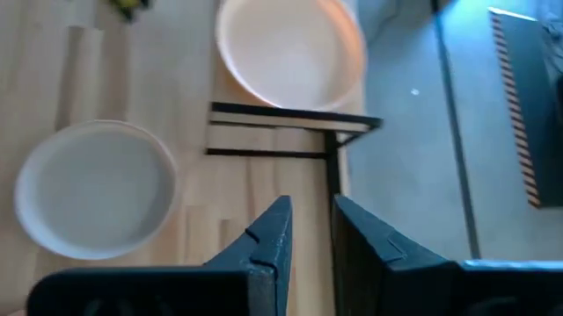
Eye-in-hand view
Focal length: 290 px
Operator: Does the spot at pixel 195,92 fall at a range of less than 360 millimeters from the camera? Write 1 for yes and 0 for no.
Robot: 0
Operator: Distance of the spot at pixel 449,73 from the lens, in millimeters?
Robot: 1842 millimeters.
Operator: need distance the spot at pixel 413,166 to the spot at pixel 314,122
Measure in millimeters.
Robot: 1439 millimeters.
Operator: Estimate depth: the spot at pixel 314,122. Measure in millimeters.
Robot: 325 millimeters.
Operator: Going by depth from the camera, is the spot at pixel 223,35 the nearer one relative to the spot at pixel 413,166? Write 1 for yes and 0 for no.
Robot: 1
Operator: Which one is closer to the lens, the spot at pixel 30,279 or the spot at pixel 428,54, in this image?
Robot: The spot at pixel 30,279.
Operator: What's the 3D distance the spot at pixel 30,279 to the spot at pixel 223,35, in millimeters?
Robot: 380 millimeters.
